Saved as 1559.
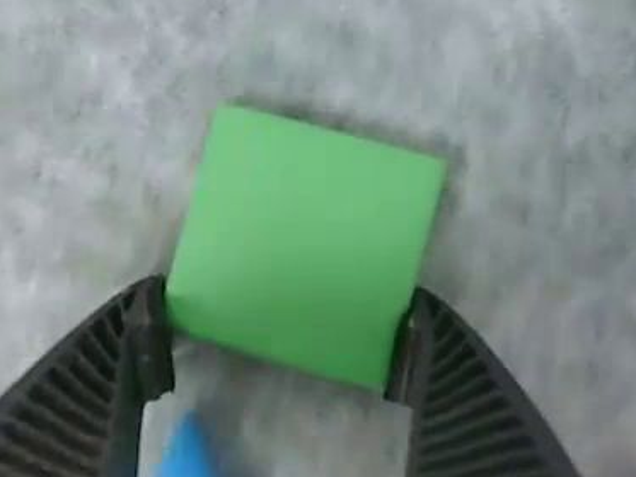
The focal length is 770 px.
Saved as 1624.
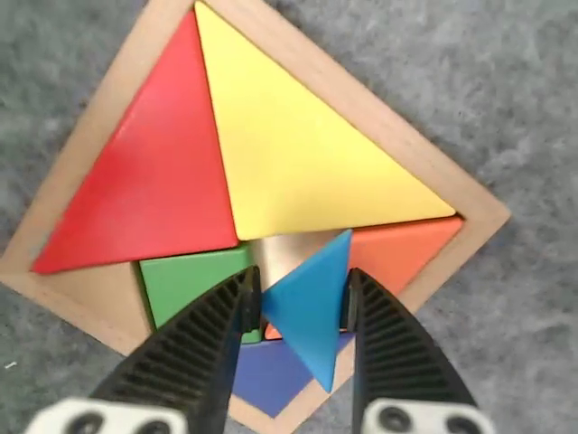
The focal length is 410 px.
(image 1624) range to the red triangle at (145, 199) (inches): 5.1
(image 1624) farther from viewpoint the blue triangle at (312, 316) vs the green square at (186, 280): green square
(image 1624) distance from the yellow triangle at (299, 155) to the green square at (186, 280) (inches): 2.2
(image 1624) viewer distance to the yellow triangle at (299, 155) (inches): 4.8
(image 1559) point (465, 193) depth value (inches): 4.8
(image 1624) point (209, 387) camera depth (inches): 3.3
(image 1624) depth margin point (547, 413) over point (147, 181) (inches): 1.4
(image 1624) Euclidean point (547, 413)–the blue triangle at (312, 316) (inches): 4.7
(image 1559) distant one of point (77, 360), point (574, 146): point (574, 146)
